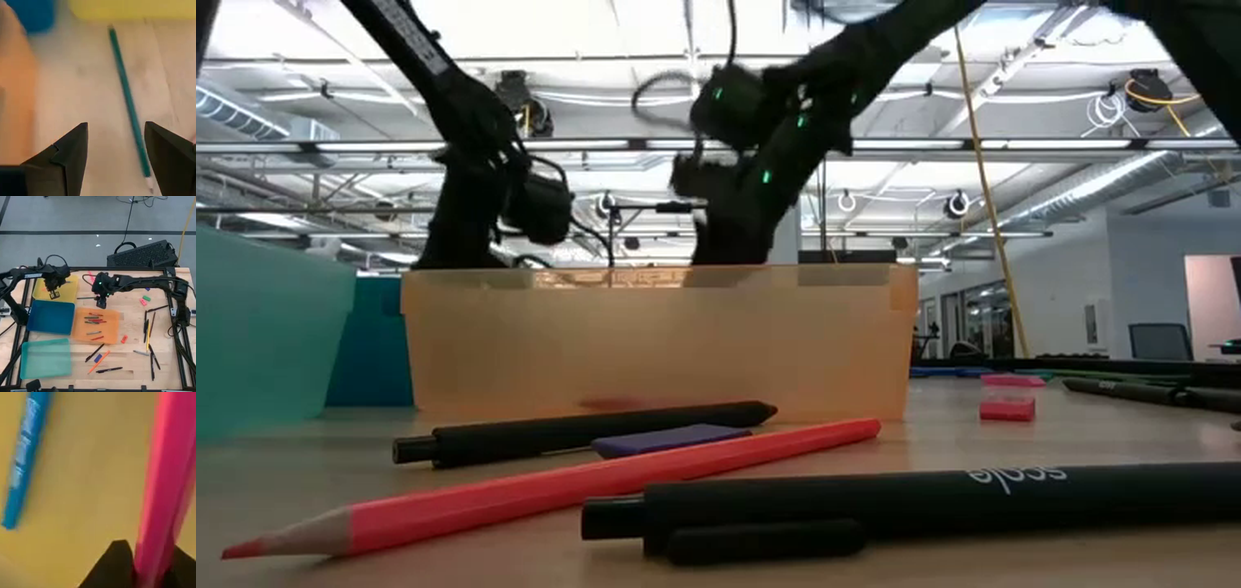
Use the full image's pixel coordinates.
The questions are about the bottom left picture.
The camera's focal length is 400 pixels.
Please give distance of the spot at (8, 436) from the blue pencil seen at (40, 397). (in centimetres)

2.2 cm

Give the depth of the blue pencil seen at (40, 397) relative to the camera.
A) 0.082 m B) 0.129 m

B

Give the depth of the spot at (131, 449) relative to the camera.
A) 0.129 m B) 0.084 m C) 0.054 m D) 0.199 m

A

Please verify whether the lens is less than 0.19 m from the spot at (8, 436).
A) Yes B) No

A

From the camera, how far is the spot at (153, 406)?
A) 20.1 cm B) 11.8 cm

B

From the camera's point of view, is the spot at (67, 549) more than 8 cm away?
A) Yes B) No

A

